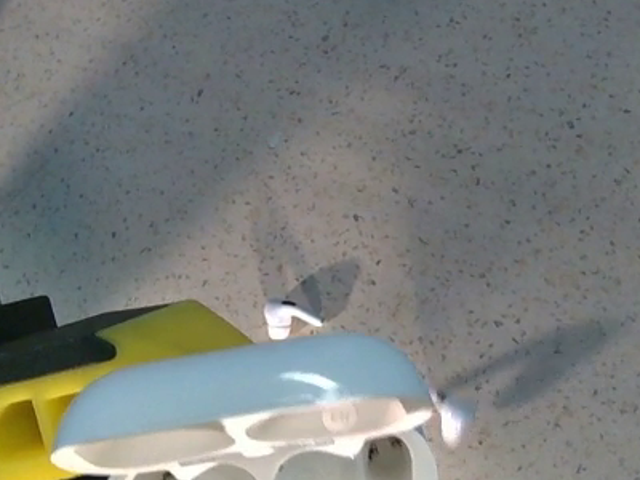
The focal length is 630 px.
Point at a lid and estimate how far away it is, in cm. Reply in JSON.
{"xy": [333, 391], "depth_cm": 8.9}
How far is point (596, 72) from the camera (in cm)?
33.2
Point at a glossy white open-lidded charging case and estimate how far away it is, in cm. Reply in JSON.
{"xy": [293, 437], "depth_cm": 10.1}
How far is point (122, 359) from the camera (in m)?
0.113
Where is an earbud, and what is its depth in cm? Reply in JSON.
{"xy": [279, 311], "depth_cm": 34.0}
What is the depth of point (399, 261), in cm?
34.3
